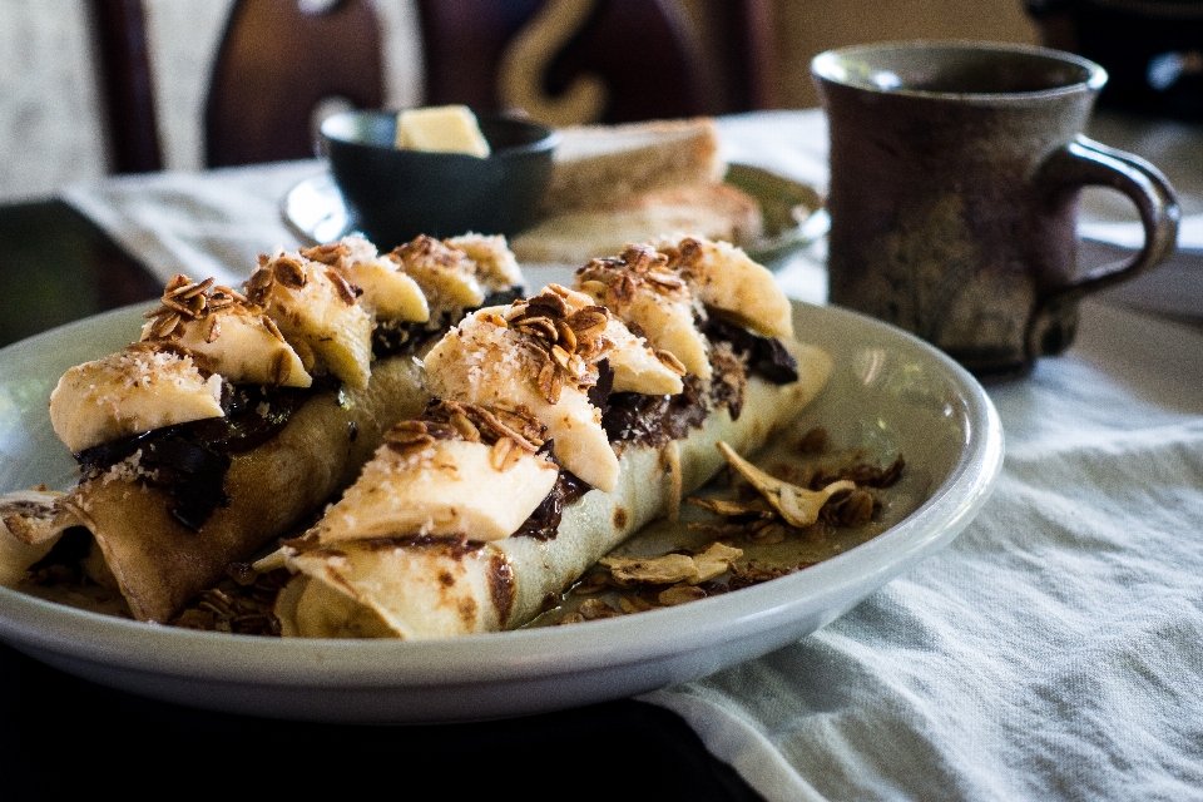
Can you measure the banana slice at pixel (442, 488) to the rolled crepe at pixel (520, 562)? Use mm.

37

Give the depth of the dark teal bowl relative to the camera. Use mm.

608

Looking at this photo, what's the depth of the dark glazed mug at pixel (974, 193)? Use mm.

538

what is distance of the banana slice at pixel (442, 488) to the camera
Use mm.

409

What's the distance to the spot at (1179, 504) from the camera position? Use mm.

485

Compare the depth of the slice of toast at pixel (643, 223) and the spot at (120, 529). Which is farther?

slice of toast at pixel (643, 223)

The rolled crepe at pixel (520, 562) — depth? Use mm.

436

